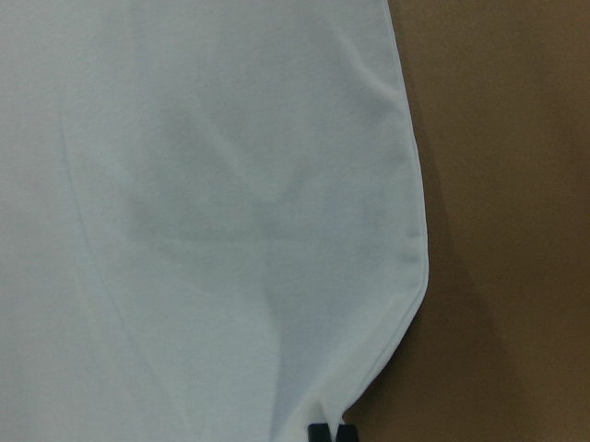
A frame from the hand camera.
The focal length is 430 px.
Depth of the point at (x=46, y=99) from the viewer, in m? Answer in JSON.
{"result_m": 0.251}
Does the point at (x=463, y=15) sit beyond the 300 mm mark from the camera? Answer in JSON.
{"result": false}
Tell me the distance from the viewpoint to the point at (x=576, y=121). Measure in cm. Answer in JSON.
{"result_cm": 20.0}
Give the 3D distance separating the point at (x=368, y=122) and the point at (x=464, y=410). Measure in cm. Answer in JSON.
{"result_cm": 14.7}
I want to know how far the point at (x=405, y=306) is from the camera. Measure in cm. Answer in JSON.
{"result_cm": 20.5}
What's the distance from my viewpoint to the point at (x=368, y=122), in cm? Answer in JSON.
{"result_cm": 21.7}
